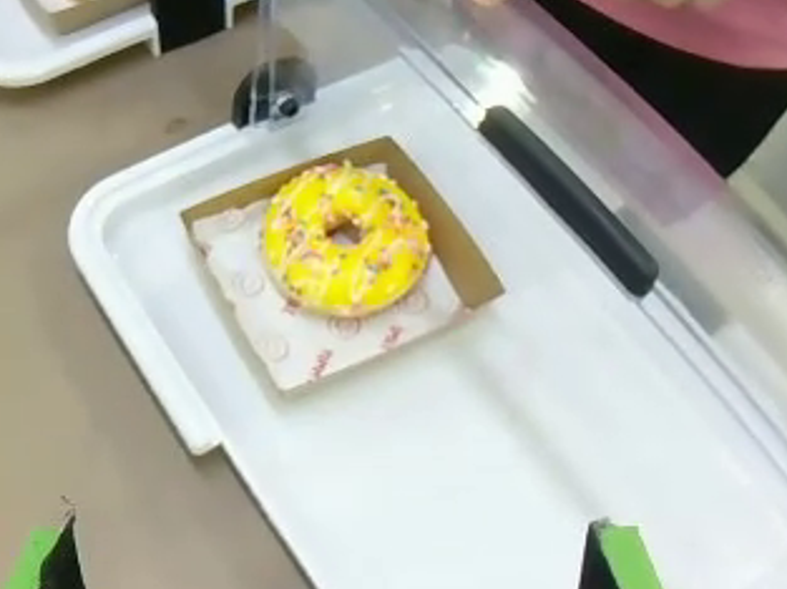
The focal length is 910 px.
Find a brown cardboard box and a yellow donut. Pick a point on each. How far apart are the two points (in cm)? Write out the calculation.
Brown cardboard box: at (466, 268), depth ≈ 51.6 cm
Yellow donut: at (343, 230), depth ≈ 52.9 cm
Difference across the image ≈ 7.4 cm
Depth difference = 52.9 - 51.6 = 1.3 cm
Distance = sqrt(difference across the image^2 + depth difference^2) = sqrt(7.4^2 + 1.3^2) = 7.5 cm
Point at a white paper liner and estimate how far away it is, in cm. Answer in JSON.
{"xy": [297, 343], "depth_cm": 50.4}
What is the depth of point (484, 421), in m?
0.49
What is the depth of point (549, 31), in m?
0.41
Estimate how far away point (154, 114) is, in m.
0.60
